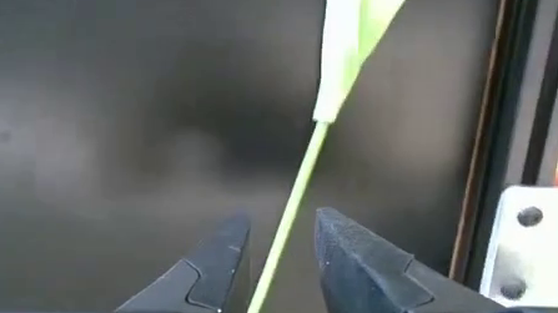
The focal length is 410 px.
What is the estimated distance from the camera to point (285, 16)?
0.511ft

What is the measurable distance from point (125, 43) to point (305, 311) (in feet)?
0.45

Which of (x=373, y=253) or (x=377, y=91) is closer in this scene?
(x=373, y=253)

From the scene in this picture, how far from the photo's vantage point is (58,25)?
5.96 inches

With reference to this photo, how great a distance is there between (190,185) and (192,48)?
5.5 cm

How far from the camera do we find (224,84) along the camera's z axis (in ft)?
0.52

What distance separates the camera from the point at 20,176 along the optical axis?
0.534 ft

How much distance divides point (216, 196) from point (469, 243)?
0.11m

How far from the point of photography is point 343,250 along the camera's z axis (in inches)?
3.33

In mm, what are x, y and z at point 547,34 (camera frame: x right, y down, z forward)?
(95, -43, 149)

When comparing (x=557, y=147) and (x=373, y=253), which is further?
(x=557, y=147)

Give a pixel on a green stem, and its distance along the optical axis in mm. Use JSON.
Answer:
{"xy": [296, 193], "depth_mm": 170}

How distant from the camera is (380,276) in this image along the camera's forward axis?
7.0 cm

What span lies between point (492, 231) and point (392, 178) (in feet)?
0.14

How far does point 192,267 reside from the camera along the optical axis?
70 mm

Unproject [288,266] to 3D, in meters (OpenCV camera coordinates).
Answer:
(0.004, 0.048, 0.177)

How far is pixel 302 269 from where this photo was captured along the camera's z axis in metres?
0.18

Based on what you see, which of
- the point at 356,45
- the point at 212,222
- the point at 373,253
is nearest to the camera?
the point at 373,253
